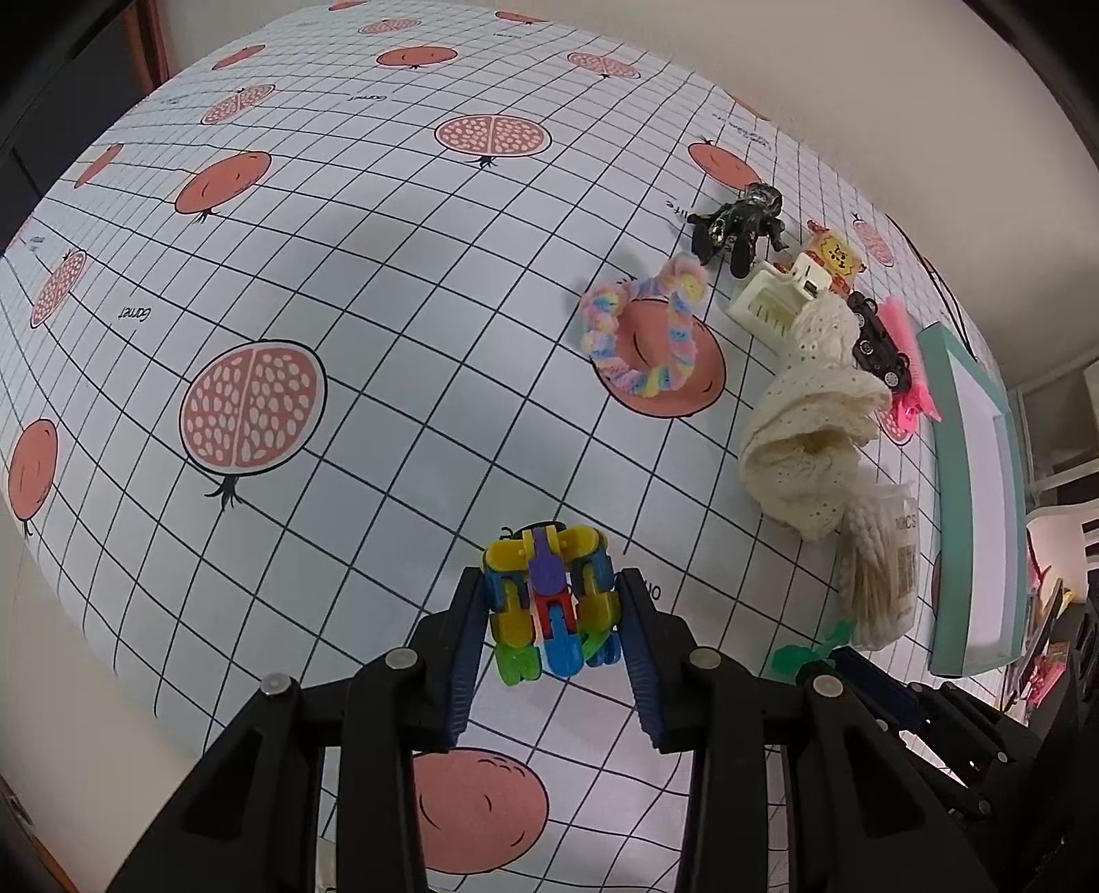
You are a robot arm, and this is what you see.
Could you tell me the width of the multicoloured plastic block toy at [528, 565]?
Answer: 33 mm
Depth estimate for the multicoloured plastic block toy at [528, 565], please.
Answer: 104 mm
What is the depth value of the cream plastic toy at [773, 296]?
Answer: 210 mm
